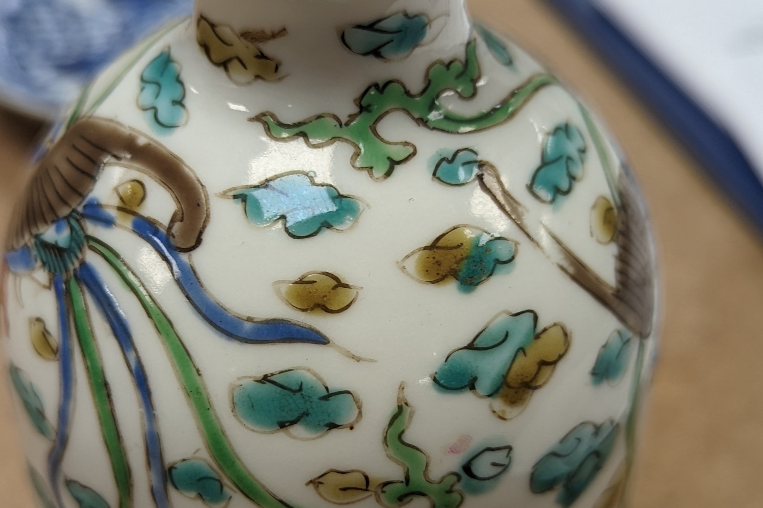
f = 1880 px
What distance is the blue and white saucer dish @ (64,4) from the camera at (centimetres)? 44.3 centimetres.
